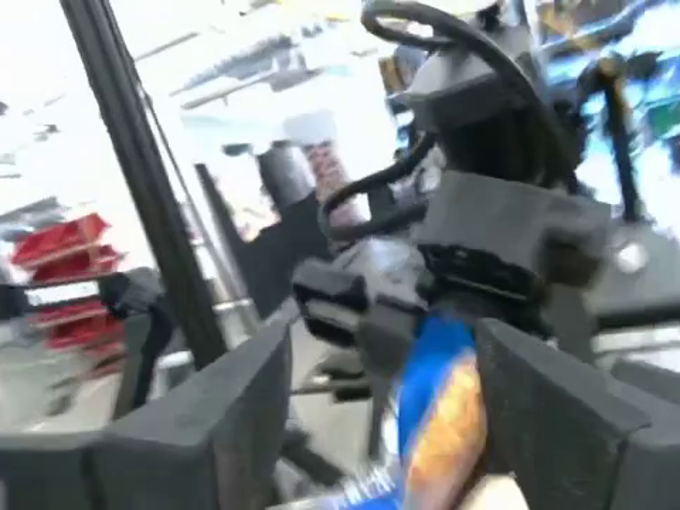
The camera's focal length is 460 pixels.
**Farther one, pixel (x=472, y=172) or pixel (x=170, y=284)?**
Pixel (x=170, y=284)

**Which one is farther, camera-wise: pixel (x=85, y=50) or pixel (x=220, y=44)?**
Pixel (x=220, y=44)

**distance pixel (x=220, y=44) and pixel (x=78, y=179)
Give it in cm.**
196.1 centimeters

